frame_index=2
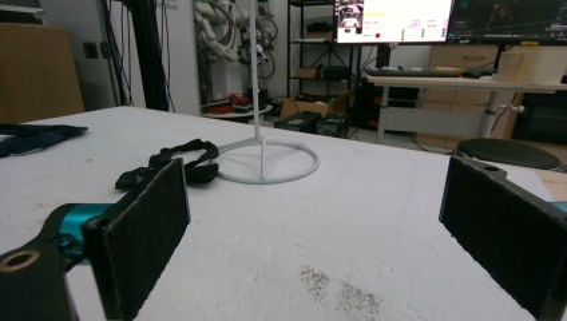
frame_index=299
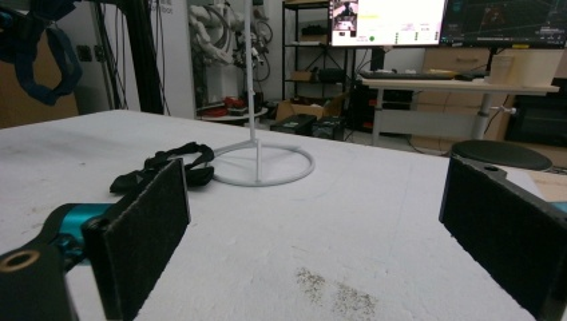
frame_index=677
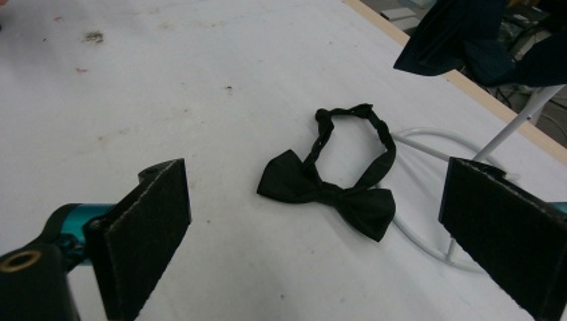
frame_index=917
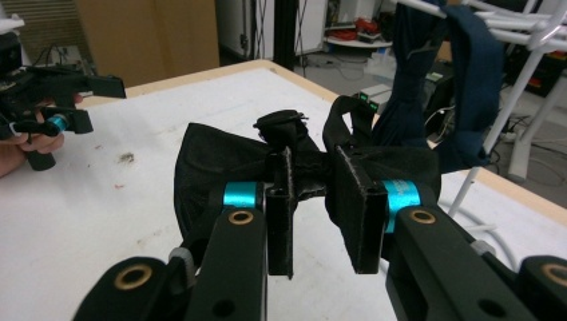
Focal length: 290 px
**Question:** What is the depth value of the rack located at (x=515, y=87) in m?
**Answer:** 0.19

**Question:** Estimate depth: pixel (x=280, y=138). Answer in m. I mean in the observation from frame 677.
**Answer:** 0.26

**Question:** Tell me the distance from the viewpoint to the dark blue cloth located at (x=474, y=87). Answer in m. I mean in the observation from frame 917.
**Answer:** 0.13

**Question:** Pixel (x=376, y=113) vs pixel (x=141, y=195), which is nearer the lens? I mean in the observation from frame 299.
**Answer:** pixel (x=141, y=195)

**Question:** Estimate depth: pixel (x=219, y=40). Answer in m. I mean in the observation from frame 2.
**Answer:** 2.95

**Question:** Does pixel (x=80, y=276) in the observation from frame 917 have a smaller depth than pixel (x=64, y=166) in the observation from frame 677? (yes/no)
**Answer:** no

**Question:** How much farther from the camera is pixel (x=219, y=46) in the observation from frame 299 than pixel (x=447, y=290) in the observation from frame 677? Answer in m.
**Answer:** 2.77

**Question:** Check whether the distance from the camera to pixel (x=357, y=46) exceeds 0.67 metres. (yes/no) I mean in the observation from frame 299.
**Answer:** yes

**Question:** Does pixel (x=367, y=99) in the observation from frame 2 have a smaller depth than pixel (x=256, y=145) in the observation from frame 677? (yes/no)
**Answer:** no

